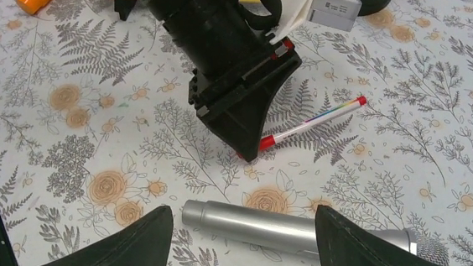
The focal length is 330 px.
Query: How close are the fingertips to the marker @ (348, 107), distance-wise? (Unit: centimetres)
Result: The fingertips are 23.6 centimetres from the marker @ (348, 107).
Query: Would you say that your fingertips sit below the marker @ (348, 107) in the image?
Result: Yes.
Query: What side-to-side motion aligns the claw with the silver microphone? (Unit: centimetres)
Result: It comes to 3.6 centimetres to the right.
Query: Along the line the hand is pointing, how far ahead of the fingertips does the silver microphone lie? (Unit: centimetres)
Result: The silver microphone: 6.3 centimetres.
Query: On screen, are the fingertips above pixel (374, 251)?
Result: Yes.
